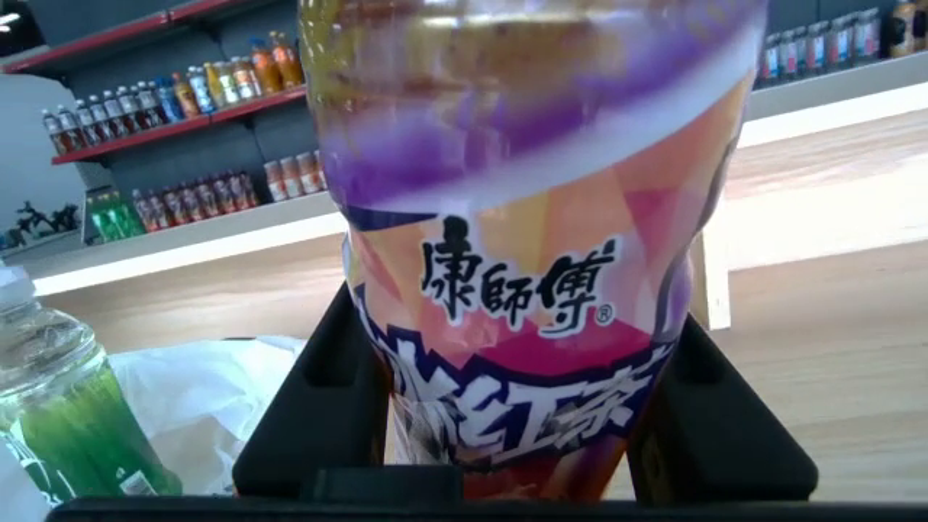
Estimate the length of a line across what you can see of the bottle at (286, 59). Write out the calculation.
Physical size ≈ 23.5 cm
Edges: (277, 32), (295, 86)
Size in the image = √((295 − 277)² + (86 − 32)²) = 57 px
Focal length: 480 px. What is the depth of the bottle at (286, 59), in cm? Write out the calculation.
Distance = focal length × physical size / size in the image = 480 × 23.5 / 57 = 197.9 cm
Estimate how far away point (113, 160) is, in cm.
214.6
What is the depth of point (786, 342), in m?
0.389
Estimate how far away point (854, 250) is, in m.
0.490
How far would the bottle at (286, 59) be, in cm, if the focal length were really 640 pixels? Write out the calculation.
Distance = focal length × physical size / size in the image = 640 × 23.5 / 57 = 263.9 cm
